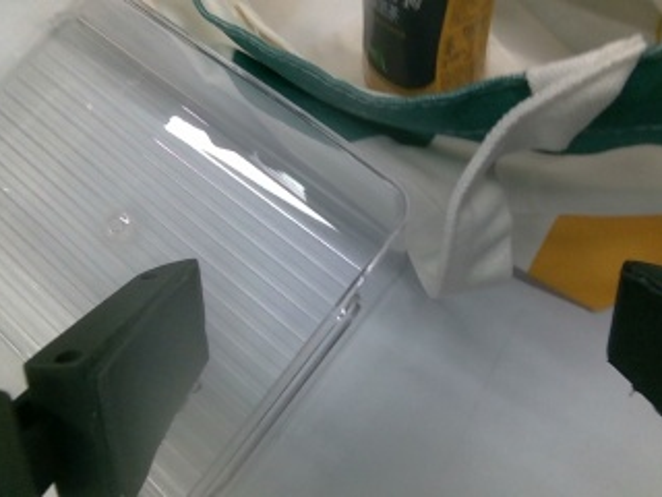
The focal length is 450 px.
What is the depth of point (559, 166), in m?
0.15
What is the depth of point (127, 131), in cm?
23.7
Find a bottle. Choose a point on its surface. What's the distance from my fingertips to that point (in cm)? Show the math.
Where the fingertips would meet: pixel (400, 282), depth ≈ 11.2 cm
Bottle: pixel (425, 36), depth ≈ 16.7 cm
Forward = object depth - fingertip depth = 16.7 - 11.2 = 5.5 cm
Right of the fingertips ≈ 1.4 cm
Down from the fingertips ≈ -8.8 cm
Straight-line distance = √(forward² + right² + down²) = √(5.5² + 1.4² + (-8.8)²) = 10.5 cm
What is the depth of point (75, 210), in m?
0.23
